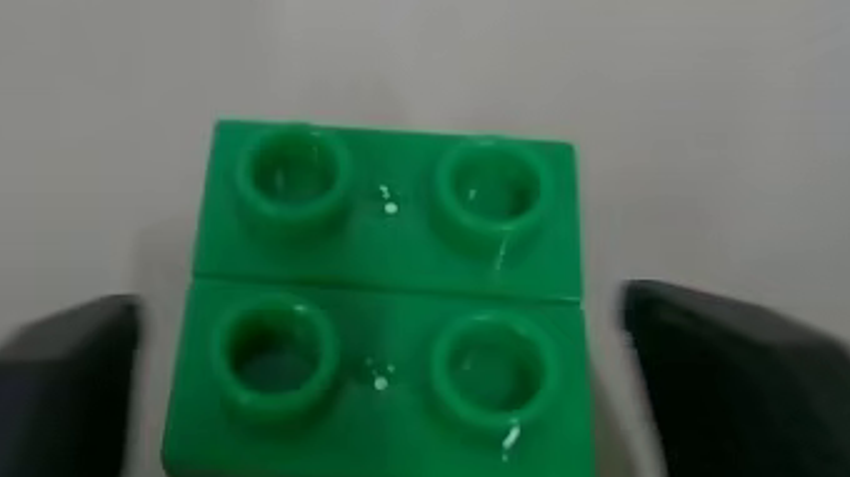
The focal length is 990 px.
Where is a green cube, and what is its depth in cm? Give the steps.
Position in the image: (381, 408)
Edge pixels: (182, 345), (586, 372)
Size in the image = √((586 − 182)² + (372 − 345)²) = 405 px
Real size ≈ 3.4 cm
Distance = focal length × real size ÷ size in the image = 990 × 3.4 ÷ 405 = 8.3 cm
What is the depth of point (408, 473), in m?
0.08
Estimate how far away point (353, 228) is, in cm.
8.9
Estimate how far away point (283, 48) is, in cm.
14.2
